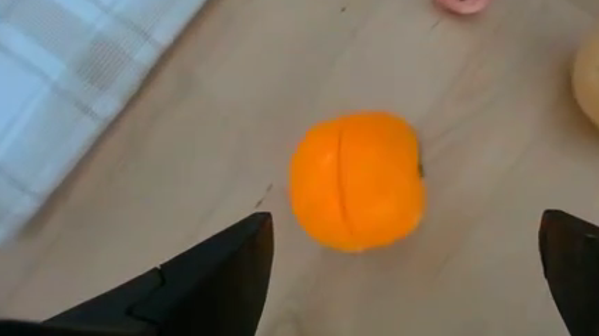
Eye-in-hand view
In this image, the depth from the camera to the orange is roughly 149 millimetres.
